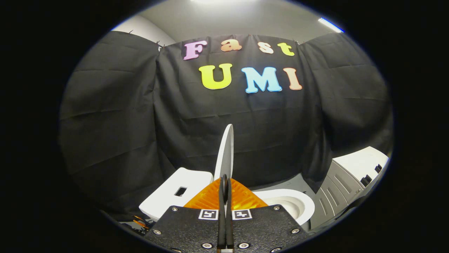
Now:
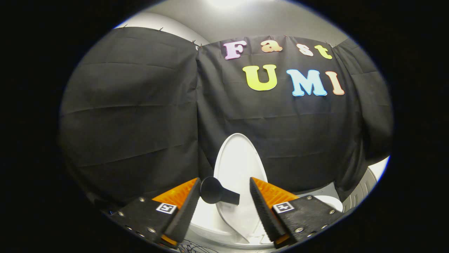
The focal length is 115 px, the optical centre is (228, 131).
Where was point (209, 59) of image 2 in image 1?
[168, 60]
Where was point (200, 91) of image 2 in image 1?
[157, 93]
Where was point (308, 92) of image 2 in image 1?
[262, 89]
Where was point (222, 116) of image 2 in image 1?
[177, 116]
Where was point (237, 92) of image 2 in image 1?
[191, 92]
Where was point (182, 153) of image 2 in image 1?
[143, 155]
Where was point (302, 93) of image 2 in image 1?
[256, 90]
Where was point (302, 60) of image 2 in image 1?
[260, 58]
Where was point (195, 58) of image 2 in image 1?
[155, 59]
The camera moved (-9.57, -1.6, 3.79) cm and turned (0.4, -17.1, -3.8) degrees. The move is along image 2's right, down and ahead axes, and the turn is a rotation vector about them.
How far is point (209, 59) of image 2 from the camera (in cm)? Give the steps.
Match in image 1: (168, 60)
Lens distortion: too large to triangulate
Depth by eye ≈ 103.9 cm
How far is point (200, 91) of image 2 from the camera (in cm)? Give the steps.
Match in image 1: (157, 93)
Lens distortion: too large to triangulate
Depth by eye ≈ 110.4 cm
